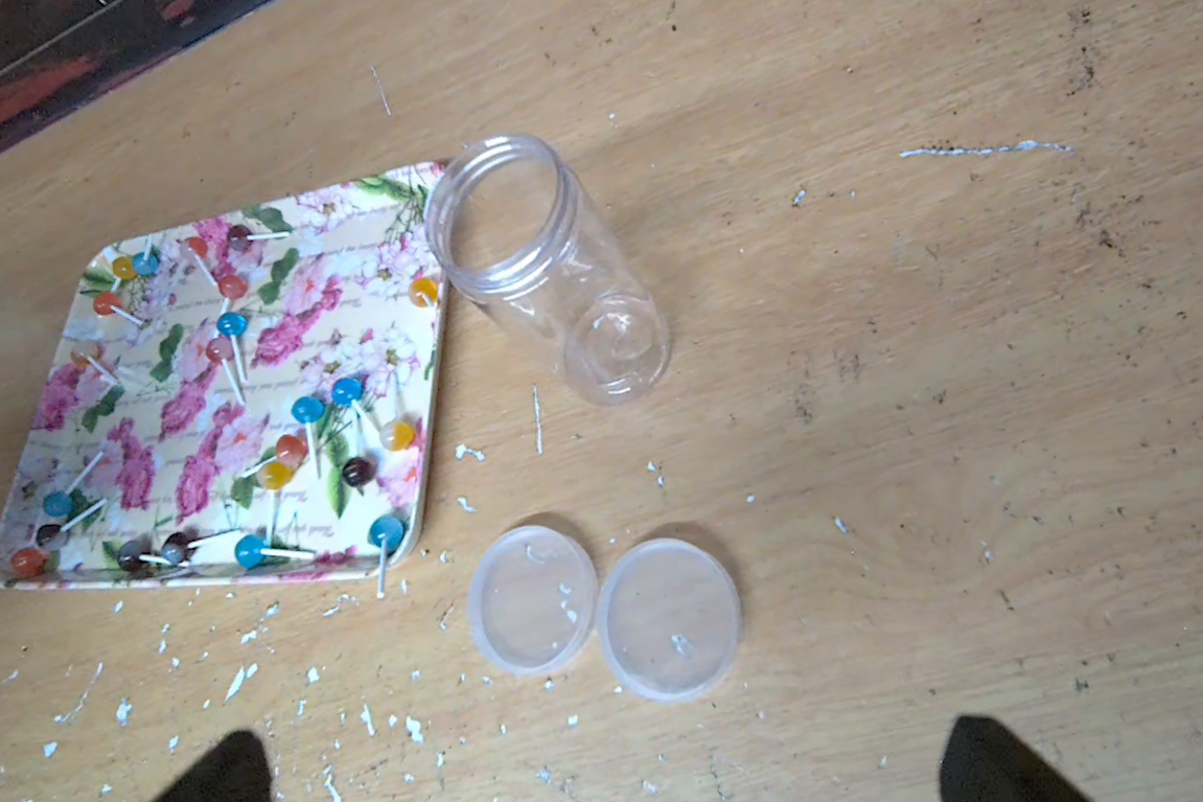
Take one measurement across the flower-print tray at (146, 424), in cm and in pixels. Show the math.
Physical size ≈ 22.3 cm
Edge pixels: (212, 217), (222, 583)
Apparent size = sqrt((222 - 212)^2 + (583 - 217)^2) = 366 px
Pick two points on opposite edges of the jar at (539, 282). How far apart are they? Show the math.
Physical size ≈ 5.1 cm
Edge pixels: (490, 315), (611, 235)
Apparent size = sqrt((611 - 490)^2 + (315 - 235)^2) = 145 px
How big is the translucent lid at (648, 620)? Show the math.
Physical size ≈ 5.6 cm
Edge pixels: (599, 623), (740, 615)
Apparent size = sqrt((740 - 599)^2 + (623 - 615)^2) = 141 px
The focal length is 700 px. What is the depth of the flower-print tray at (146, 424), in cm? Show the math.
Distance = focal length * physical size / apparent size = 700 * 22.3 / 366 = 42.7 cm
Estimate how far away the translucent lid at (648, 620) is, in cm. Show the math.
Distance = focal length * physical size / apparent size = 700 * 5.6 / 141 = 27.8 cm
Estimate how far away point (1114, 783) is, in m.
0.21
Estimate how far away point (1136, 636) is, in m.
0.22
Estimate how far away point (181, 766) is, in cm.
33.2
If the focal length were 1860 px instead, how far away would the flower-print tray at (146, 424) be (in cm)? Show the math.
Distance = focal length * physical size / apparent size = 1860 * 22.3 / 366 = 113.3 cm
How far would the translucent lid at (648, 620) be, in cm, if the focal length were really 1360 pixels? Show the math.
Distance = focal length * physical size / apparent size = 1360 * 5.6 / 141 = 54.0 cm
